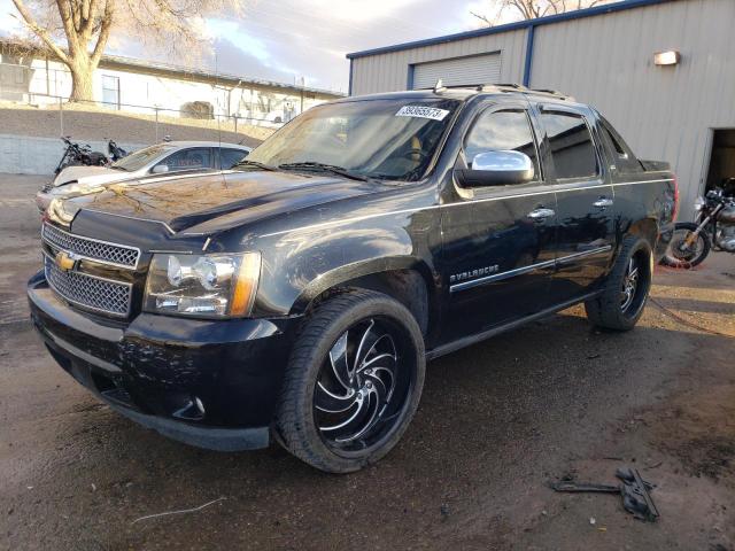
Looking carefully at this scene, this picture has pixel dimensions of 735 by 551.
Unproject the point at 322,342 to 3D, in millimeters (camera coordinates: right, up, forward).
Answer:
(-194, -287, 2508)

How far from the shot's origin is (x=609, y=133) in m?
4.82

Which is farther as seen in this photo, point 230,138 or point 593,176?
point 230,138

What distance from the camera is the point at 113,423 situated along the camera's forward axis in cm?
329

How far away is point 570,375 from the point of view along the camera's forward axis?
418 cm

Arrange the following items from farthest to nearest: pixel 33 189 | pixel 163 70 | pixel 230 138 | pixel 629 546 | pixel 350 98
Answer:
pixel 163 70 > pixel 230 138 > pixel 33 189 > pixel 350 98 > pixel 629 546

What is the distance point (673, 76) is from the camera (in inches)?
434

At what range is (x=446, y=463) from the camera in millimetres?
2975

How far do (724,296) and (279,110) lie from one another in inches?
1488

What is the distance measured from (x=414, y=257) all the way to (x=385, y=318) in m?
0.36

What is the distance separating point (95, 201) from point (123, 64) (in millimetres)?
36909

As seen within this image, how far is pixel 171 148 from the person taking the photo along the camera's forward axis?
9164 mm

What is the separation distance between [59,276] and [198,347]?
1.13 metres

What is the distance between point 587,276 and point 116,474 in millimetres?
3391

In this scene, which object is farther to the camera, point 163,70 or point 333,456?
point 163,70

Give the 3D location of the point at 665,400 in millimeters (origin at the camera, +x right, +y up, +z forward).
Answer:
(1942, -812, 3826)

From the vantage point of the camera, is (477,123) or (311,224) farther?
(477,123)

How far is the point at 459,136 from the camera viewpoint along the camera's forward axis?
11.1 feet

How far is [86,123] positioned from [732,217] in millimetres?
24913

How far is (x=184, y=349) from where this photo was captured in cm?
227

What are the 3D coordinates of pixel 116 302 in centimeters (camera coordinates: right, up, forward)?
(-107, -12, 251)

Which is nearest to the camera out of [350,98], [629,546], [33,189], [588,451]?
[629,546]

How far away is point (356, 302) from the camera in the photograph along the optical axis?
266 centimetres
